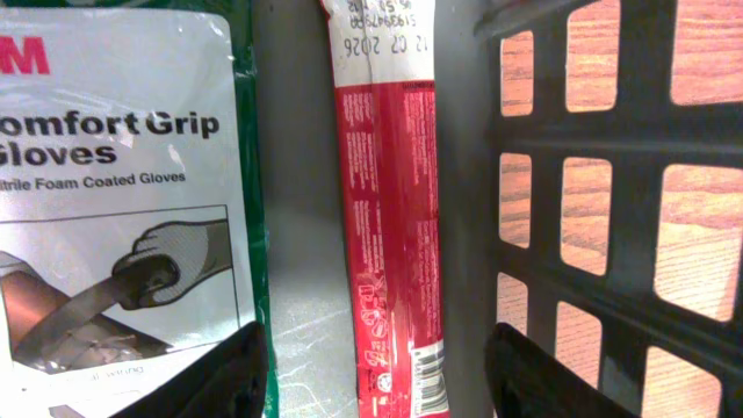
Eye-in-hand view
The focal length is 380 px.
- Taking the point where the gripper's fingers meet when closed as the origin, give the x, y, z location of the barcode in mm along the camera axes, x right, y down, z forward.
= [21, 30, 40]
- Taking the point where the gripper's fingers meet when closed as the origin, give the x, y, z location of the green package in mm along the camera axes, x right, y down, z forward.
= [-60, -43, -2]
